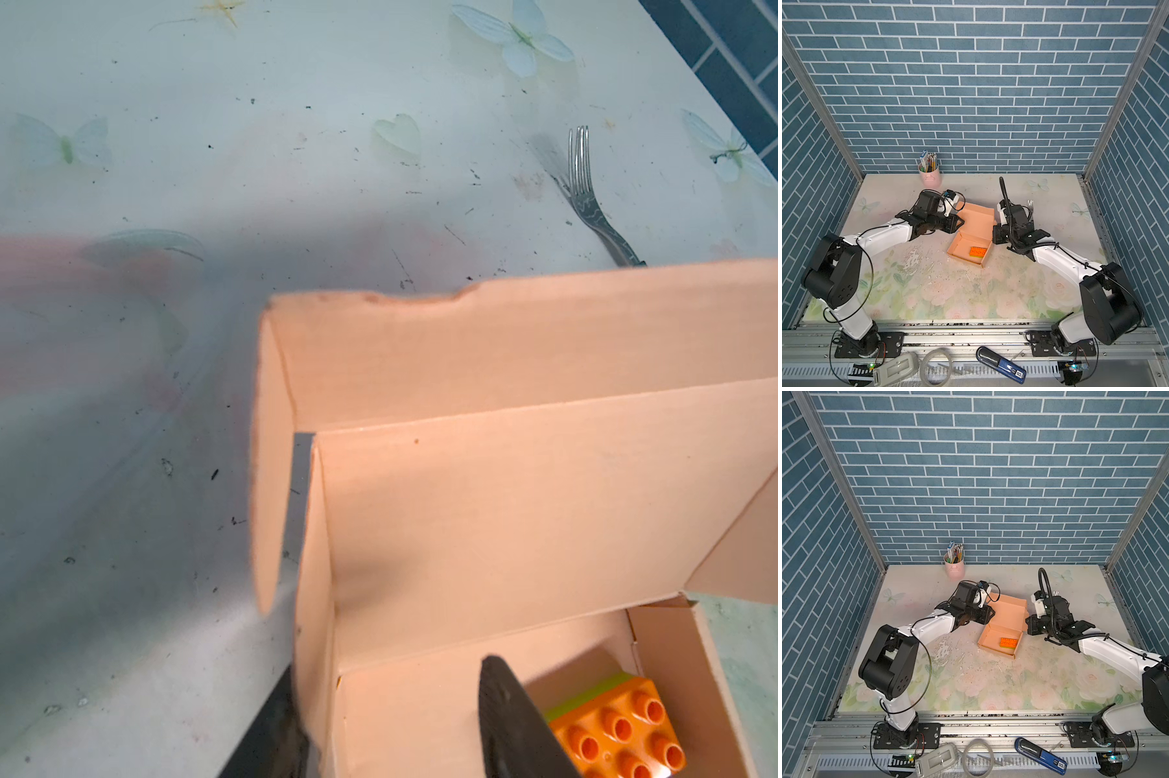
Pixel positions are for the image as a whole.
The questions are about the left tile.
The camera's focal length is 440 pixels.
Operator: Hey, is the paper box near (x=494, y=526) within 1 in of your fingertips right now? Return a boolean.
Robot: false
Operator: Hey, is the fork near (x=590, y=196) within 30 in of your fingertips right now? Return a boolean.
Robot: true
